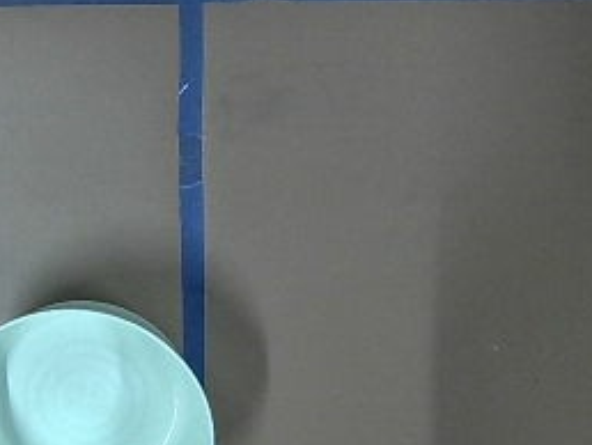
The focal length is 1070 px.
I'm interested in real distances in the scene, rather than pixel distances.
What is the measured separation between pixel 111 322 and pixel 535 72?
217mm

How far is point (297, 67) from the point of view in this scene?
1.512 ft

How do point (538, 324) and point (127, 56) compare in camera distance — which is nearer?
point (127, 56)

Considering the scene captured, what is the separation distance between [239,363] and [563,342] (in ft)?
0.49

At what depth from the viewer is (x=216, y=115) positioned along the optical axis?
0.46m

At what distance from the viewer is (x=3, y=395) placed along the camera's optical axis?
0.49 m

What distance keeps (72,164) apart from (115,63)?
0.05 m

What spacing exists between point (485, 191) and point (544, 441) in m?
0.13

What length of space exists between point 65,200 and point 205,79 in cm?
8.3

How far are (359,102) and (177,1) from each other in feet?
0.29

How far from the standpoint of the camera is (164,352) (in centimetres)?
45.7

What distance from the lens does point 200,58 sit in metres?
0.46

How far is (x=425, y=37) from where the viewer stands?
46.2 centimetres

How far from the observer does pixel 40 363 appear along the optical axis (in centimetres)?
48.5

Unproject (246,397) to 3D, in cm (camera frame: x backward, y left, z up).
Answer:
(-49.9, 2.3, -8.2)

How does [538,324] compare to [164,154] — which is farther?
[538,324]

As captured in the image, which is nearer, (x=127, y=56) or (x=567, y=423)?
(x=127, y=56)

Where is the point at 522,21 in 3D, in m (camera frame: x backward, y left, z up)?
(-0.463, -0.096, 0.085)

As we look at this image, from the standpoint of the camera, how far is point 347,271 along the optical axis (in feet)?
1.59

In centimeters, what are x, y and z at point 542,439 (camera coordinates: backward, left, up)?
(-51.4, -11.5, -10.2)

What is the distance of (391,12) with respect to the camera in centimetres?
45.8
